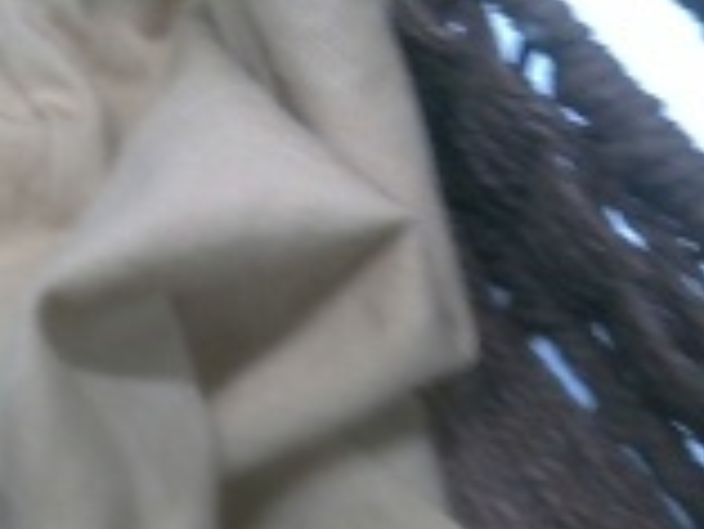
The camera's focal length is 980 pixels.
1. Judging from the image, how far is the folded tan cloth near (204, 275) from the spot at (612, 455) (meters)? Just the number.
0.09
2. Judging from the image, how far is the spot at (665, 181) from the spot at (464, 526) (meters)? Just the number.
0.07
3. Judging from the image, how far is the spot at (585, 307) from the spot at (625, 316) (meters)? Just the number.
0.03
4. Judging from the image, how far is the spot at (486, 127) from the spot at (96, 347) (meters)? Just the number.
0.08
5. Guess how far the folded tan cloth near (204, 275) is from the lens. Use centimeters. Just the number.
13
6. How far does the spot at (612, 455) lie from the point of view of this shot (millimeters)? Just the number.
186
